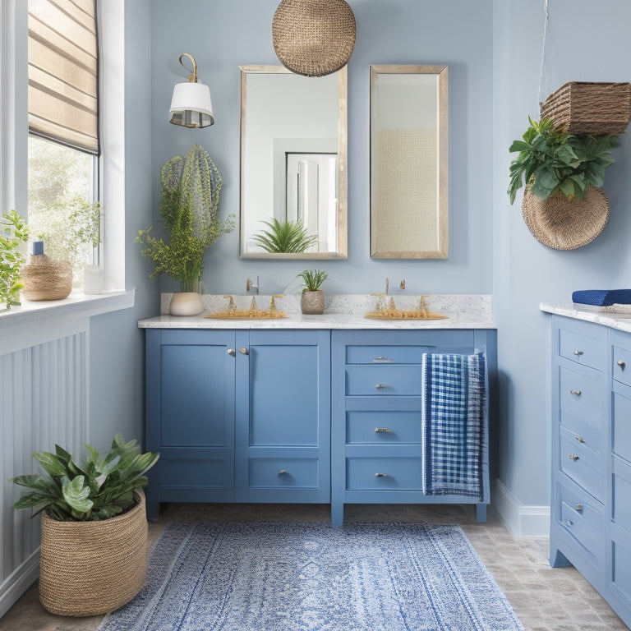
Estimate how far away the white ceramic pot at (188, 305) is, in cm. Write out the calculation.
Edge pixels: (169, 305), (203, 305)
Actual span ≈ 17.4 cm
Apparent span = 203 − 169 = 34 px
Focal length ≈ 610 px
Depth = focal length × actual span / apparent span = 610 × 17.4 / 34 = 312.2 cm
